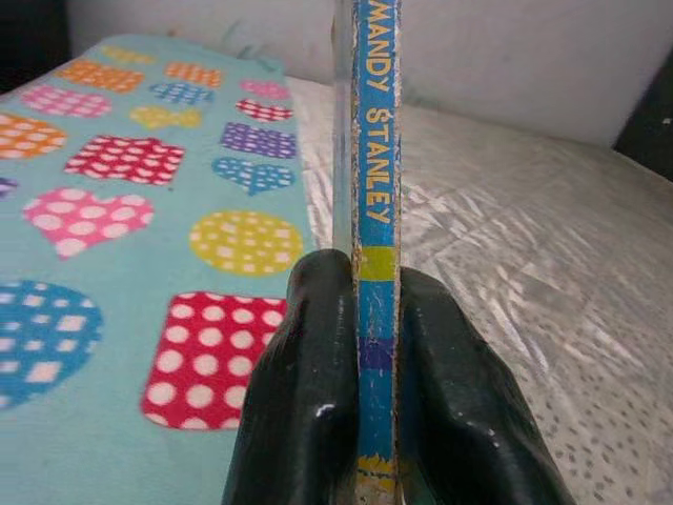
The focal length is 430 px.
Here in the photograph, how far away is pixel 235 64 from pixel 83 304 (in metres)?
0.911

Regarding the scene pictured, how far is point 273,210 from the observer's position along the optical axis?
0.563 meters

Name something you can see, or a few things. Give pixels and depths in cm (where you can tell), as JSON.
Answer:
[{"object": "turquoise blanket", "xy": [127, 317], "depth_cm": 36.1}, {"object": "thin book", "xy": [375, 158], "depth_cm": 7.5}, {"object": "pale wall", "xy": [526, 54]}, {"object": "bare quilted mattress", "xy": [526, 242], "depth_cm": 68.4}]

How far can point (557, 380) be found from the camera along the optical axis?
42.7 centimetres

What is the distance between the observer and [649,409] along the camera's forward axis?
424 mm

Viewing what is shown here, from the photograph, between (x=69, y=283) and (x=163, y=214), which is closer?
(x=69, y=283)

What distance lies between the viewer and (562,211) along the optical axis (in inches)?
33.46

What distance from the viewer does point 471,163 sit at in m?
0.971

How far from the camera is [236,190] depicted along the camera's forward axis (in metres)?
0.582

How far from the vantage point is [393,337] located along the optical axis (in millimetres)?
69

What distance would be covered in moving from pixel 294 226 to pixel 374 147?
47.3 cm

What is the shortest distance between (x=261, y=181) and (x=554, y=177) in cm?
77.7

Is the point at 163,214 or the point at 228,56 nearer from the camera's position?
the point at 163,214

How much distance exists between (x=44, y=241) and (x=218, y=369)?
226mm

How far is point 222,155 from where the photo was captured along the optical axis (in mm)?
661

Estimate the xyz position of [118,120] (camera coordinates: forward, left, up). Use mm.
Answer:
(667, 346, 208)

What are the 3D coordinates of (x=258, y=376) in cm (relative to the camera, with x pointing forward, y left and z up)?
(6.4, 1.2, -1.8)

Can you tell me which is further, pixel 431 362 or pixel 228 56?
pixel 228 56
